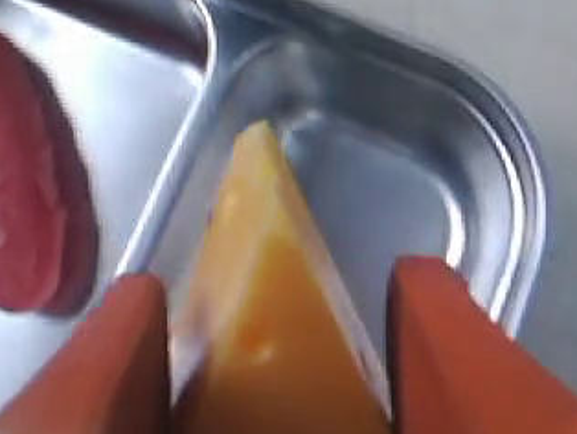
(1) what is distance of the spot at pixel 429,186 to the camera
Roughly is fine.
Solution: Estimated at 27 cm.
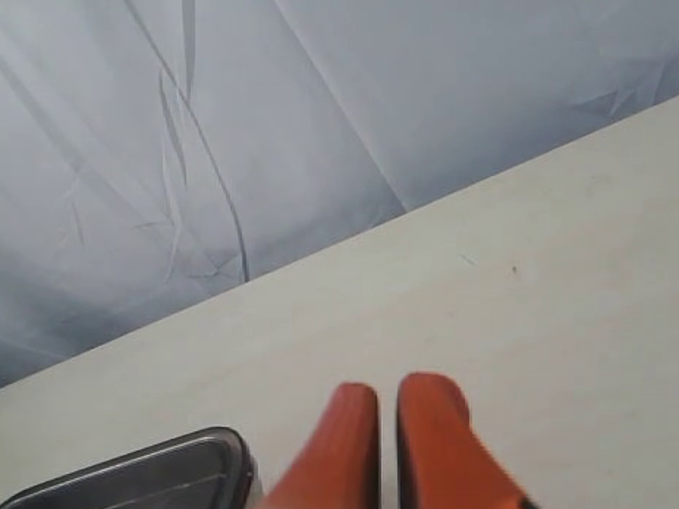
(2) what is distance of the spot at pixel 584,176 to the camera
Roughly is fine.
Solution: Estimated at 59 cm.
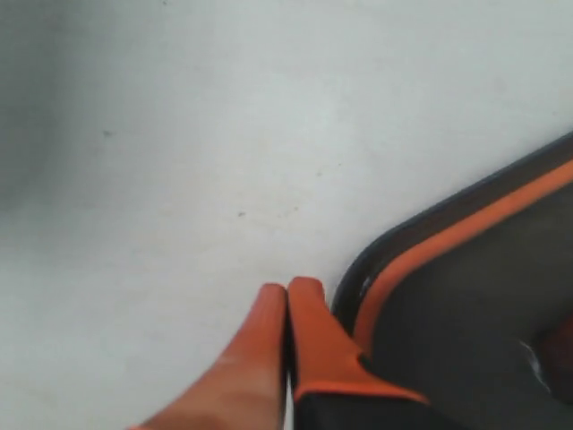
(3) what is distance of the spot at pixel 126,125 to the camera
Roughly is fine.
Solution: Estimated at 15 cm.
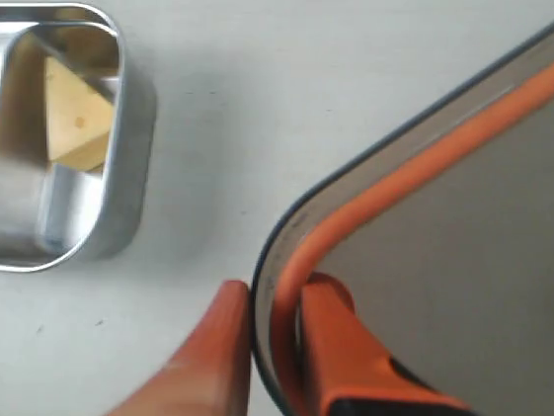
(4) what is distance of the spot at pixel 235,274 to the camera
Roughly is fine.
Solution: Estimated at 29 cm.
